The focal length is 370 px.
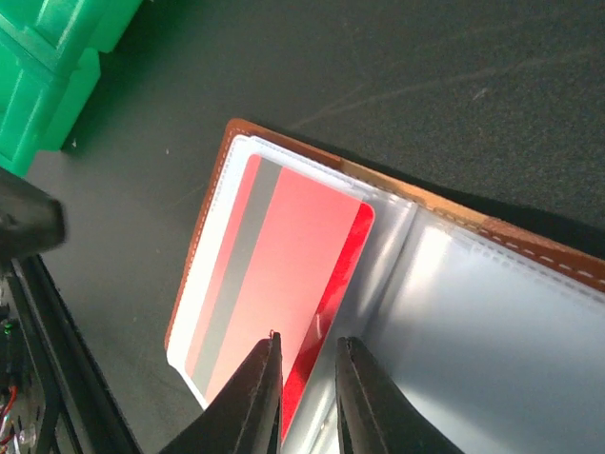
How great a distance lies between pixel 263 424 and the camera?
0.07 metres

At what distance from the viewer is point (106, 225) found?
0.764ft

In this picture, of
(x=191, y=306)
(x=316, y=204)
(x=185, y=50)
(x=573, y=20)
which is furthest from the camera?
(x=185, y=50)

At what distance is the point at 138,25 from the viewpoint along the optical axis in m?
0.23

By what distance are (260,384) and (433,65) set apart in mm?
85

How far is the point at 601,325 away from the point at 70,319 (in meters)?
0.31

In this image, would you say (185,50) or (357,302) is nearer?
(357,302)

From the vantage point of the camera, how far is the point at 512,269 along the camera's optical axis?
7.5 cm

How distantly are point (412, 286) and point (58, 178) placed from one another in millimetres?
336

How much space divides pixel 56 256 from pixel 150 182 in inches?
6.52

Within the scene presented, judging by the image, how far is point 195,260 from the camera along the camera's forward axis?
14.3 centimetres

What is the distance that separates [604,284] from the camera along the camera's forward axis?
65 millimetres

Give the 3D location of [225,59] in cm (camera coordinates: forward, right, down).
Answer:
(15.8, -3.3, -7.1)

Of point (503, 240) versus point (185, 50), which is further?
point (185, 50)

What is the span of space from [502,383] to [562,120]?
5.4 centimetres

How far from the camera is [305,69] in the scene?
0.12 metres

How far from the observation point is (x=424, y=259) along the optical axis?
0.283 feet

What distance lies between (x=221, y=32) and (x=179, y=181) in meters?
0.07

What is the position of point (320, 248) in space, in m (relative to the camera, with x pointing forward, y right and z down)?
(0.100, 0.005, 0.006)

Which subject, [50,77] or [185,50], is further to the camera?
[50,77]

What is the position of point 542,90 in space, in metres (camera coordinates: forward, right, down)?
(0.077, 0.050, -0.028)

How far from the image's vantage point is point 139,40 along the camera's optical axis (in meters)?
0.22

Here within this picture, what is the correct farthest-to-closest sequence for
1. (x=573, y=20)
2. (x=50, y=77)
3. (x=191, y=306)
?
(x=50, y=77), (x=191, y=306), (x=573, y=20)
